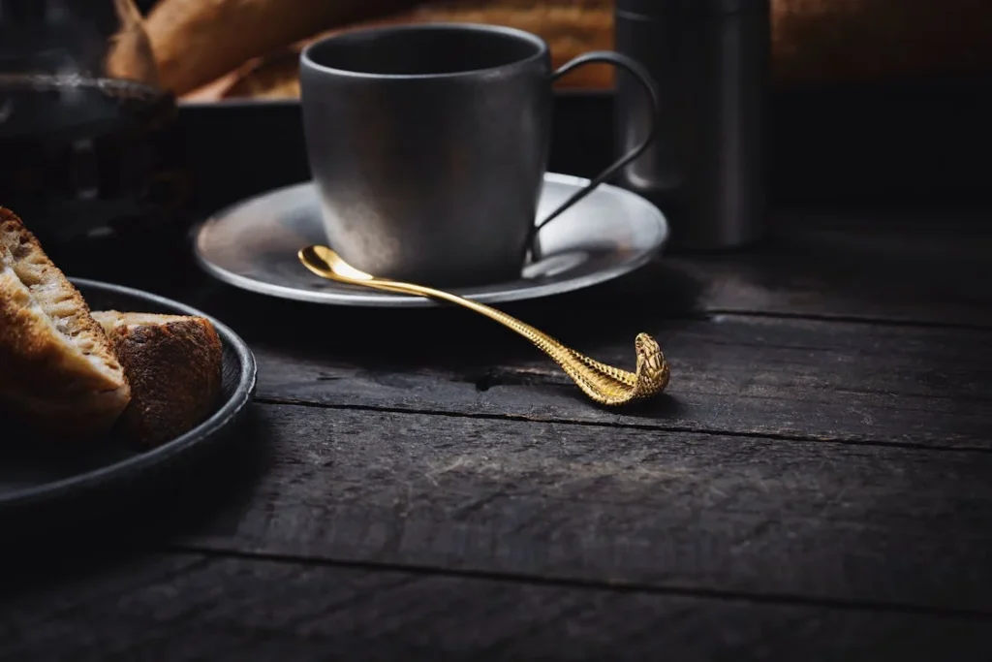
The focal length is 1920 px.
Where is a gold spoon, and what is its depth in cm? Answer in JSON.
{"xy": [565, 357], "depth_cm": 54.5}
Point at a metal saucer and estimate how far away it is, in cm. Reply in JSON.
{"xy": [296, 224], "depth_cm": 65.2}
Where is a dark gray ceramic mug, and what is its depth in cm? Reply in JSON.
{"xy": [437, 146], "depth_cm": 57.1}
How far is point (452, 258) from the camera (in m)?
0.591
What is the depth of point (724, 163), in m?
0.650
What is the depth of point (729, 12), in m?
0.631
